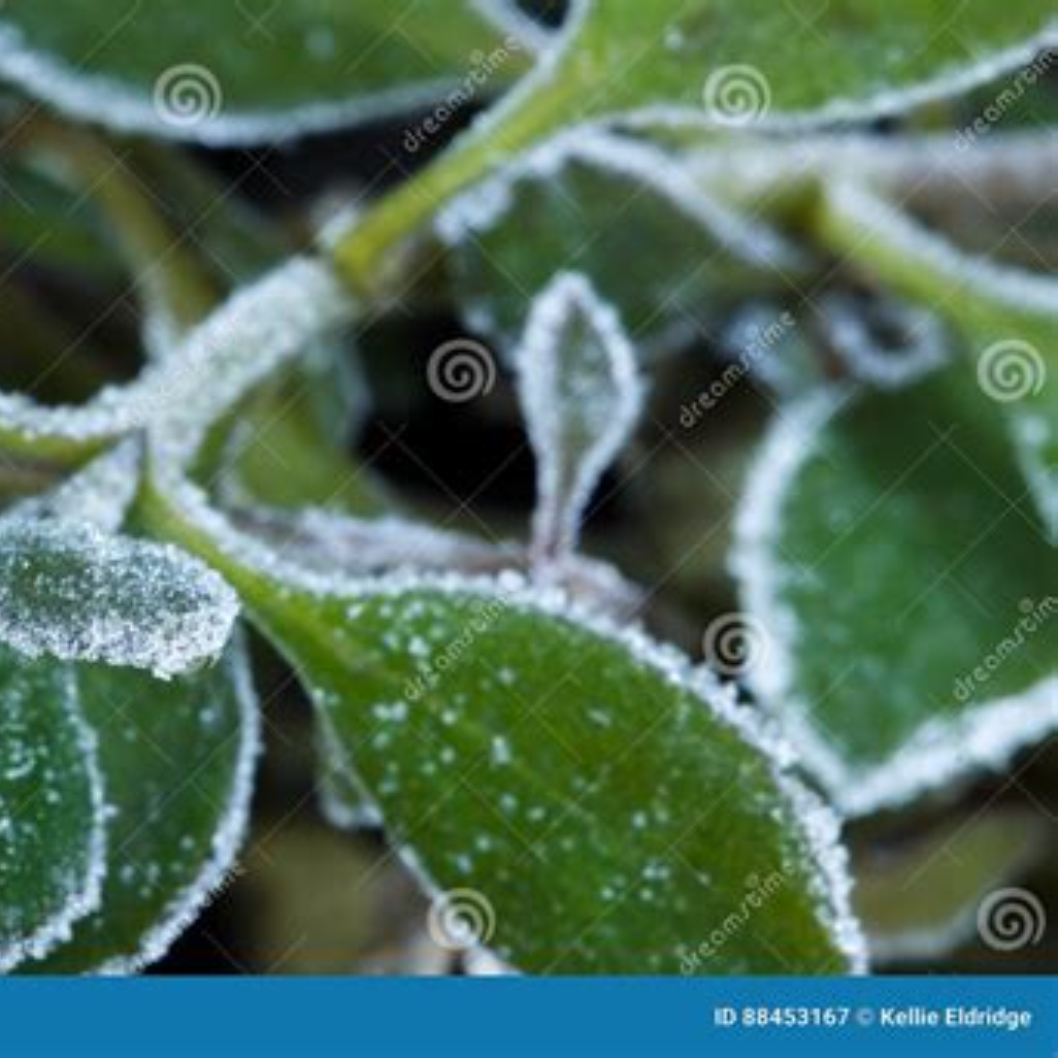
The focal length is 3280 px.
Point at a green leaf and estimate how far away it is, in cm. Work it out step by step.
Location: (549, 774)
Endpoints: (140, 508), (858, 960)
Size in the image = sqrt((858 - 140)^2 + (960 - 508)^2) = 848 px
True size: about 3.3 cm
Depth = focal length * true size / size in the image = 3280 * 3.3 / 848 = 12.8 cm
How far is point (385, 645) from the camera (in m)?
0.129
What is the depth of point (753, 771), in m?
0.126
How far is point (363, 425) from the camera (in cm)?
15.0
